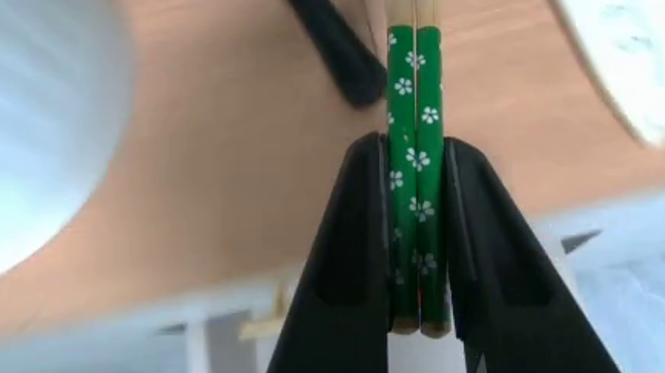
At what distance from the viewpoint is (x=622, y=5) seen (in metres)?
0.225

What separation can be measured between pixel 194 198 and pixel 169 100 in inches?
2.15

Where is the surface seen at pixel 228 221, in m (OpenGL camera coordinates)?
(-0.047, -0.016, -0.235)

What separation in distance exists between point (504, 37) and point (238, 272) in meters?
0.166

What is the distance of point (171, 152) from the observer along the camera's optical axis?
25.1 centimetres

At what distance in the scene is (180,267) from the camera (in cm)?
23.1

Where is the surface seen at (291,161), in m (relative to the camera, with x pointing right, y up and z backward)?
(-0.019, 0.012, -0.239)

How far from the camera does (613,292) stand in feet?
2.852

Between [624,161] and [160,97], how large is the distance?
0.221 m

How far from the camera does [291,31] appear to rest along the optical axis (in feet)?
0.851

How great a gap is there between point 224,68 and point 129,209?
83mm

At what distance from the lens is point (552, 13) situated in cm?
23.4

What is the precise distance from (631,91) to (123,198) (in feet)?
0.778

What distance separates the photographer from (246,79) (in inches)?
10.08

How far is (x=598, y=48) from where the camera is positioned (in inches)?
8.52

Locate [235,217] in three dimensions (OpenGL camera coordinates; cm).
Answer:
(-4.4, -1.4, -23.5)

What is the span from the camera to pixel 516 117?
0.728ft

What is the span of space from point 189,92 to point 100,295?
0.103m
